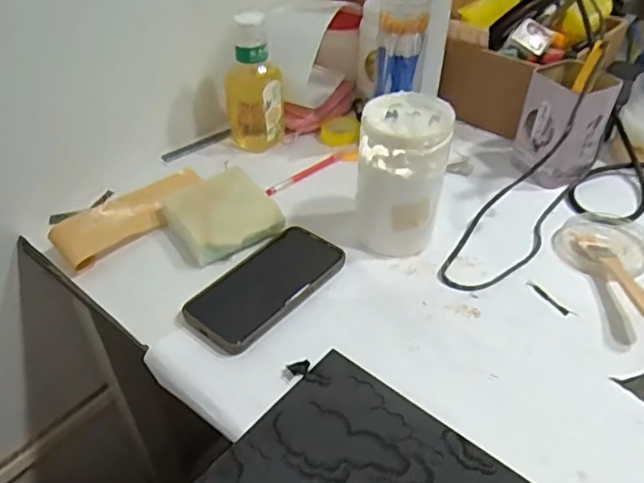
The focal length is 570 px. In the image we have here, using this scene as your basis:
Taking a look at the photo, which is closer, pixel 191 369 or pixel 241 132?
pixel 191 369

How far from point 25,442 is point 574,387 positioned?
71.1 cm

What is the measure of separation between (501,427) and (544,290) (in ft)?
0.548

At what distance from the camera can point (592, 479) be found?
422mm

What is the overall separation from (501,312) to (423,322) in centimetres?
7.3

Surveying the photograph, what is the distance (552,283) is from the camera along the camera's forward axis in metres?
0.569

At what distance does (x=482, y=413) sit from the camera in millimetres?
457

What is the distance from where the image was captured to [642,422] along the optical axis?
0.459 meters

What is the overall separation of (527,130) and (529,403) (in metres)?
0.339

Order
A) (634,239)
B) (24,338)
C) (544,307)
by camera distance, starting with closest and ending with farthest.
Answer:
(544,307), (634,239), (24,338)

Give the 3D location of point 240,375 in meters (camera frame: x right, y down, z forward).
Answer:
(-0.071, 0.117, 0.485)

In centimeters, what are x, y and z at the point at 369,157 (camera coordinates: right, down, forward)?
(4.2, -7.6, 54.0)

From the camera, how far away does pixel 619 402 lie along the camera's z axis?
0.471 m

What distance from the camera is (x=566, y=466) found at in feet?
1.404

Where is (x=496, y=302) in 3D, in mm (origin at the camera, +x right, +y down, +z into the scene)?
(162, 58, 549)

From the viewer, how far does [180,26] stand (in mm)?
686

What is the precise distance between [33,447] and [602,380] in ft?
2.410

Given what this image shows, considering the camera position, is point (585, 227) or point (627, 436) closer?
point (627, 436)

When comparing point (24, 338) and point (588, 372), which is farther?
point (24, 338)

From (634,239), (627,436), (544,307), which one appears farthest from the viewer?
(634,239)

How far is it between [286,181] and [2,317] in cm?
38.3

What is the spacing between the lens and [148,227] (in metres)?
0.624

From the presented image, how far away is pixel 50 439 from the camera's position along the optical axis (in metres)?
0.791
